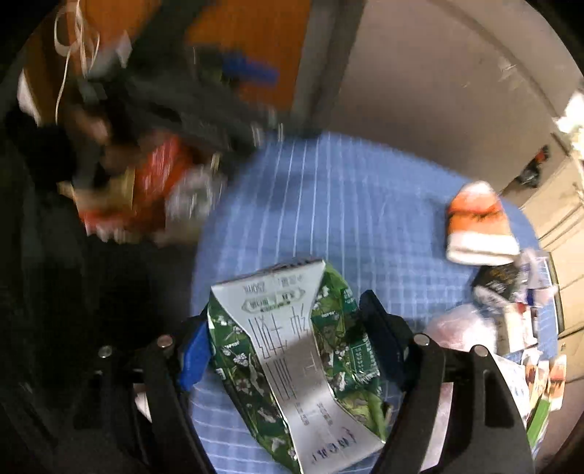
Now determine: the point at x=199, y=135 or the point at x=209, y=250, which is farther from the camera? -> The point at x=209, y=250.
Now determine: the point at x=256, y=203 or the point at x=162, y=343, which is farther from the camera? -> The point at x=256, y=203.
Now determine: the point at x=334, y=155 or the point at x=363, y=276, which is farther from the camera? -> The point at x=334, y=155.
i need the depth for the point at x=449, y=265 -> 19.7 cm.
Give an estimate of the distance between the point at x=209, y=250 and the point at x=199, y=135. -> 9.8 cm.
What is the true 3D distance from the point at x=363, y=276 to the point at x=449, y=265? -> 11.1 cm.
